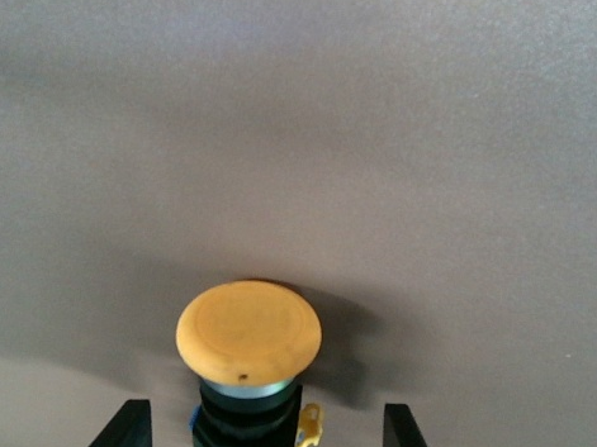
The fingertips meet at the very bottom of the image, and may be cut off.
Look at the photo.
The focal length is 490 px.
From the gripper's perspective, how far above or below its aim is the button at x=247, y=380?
Up: 3.5 centimeters
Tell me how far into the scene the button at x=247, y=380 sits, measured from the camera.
12.1 centimeters
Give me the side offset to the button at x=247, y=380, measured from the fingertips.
Left: 0.2 centimeters
